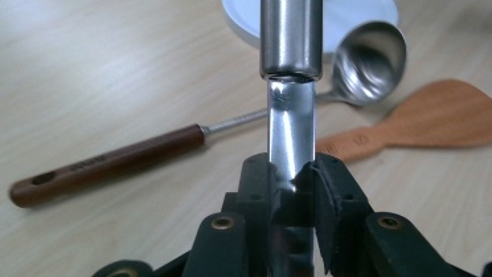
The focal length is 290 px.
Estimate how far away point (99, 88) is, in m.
0.252
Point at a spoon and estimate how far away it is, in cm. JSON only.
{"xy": [369, 61], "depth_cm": 24.2}
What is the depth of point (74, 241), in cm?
17.7
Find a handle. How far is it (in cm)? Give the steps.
Position in the image: (35, 190)
Endpoints: (103, 153), (111, 177)
Span in the image = √((111 − 103)² + (177 − 153)²) = 25 px
Actual span ≈ 1.7 cm
Distance = focal length × actual span / span in the image = 290 × 1.7 / 25 = 19.7 cm
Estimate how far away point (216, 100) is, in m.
0.252
